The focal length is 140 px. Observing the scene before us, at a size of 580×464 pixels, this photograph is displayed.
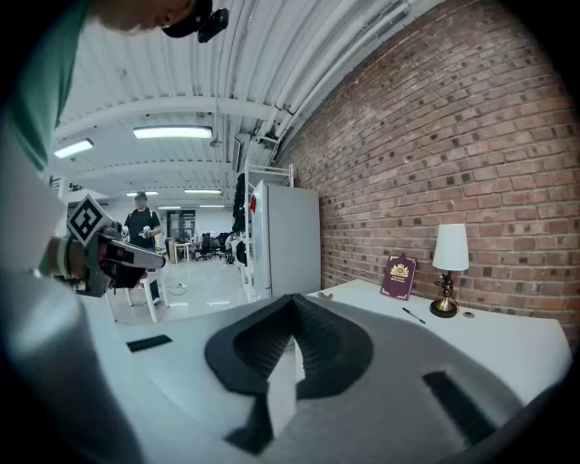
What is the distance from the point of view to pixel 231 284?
2.747 meters

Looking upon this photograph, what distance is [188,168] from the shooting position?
283.3cm

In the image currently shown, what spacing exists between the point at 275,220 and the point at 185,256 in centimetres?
507.4

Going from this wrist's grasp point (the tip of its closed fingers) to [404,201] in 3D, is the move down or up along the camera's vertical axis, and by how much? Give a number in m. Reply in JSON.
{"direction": "up", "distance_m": 0.198}

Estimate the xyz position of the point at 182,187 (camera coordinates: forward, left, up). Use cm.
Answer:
(381.2, 361.7, 135.2)

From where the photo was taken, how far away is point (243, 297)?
218.6 centimetres

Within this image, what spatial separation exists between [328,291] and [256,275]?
2.644 feet

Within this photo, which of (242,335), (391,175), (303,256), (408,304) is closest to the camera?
(242,335)

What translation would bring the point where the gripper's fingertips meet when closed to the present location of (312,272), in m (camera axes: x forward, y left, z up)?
(1.106, -0.210, -0.362)

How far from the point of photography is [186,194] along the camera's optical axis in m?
3.880

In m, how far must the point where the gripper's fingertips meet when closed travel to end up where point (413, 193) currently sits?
0.857

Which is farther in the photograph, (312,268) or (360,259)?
(312,268)

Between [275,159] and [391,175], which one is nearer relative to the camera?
[391,175]

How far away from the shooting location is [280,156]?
2.394 meters

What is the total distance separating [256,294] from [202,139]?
2918mm

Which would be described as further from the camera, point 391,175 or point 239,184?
point 239,184

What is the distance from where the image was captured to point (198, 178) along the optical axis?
364.5 centimetres

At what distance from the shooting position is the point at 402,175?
2.051 ft

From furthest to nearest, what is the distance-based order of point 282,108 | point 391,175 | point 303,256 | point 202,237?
point 202,237
point 282,108
point 303,256
point 391,175

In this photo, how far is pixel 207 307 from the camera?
5.820 ft

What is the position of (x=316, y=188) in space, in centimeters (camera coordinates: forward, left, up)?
(141.1, -28.3, 40.9)

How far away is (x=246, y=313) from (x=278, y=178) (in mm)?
1943

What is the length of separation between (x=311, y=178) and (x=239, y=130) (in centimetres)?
180.6

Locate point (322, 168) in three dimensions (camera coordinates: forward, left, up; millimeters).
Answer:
(1312, -326, 604)

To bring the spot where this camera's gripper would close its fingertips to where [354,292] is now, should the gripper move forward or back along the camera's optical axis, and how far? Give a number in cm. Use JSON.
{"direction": "forward", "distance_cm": 62.5}

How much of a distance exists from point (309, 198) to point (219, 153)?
109.55 inches

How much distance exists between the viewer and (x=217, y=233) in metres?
4.164
